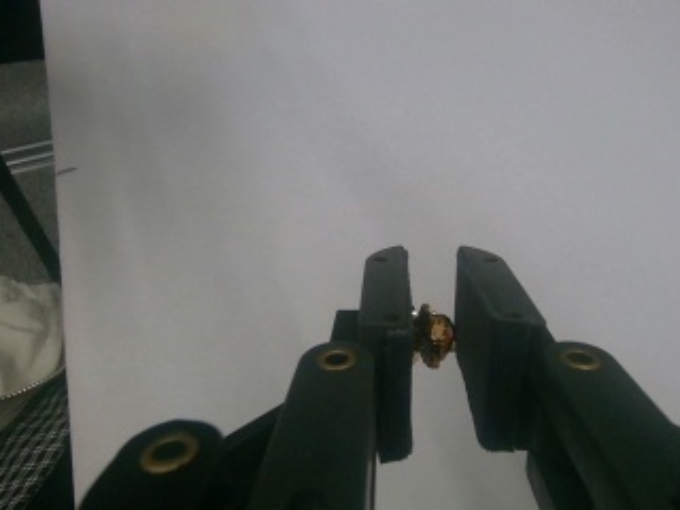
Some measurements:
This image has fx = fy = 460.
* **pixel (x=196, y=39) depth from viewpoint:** 277 millimetres.
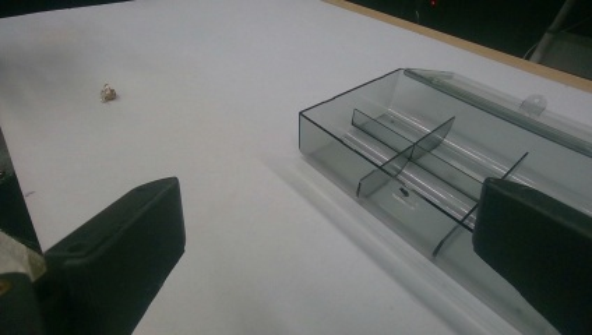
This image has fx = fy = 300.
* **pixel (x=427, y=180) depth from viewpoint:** 227 millimetres.
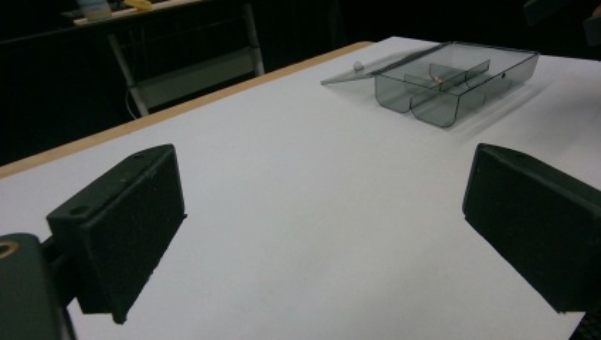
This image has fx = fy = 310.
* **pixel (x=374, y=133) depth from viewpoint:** 378 millimetres.
